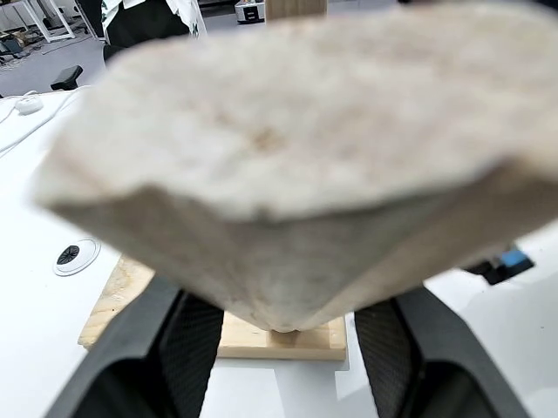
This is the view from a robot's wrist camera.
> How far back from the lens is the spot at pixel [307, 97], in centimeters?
approximately 4.2 centimeters
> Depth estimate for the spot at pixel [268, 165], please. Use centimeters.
approximately 3.8 centimeters
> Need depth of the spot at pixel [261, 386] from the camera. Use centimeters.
approximately 19.5 centimeters
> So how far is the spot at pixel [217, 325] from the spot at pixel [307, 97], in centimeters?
approximately 6.9 centimeters
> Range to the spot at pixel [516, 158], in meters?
approximately 0.031 meters
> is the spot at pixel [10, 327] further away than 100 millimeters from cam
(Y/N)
Y
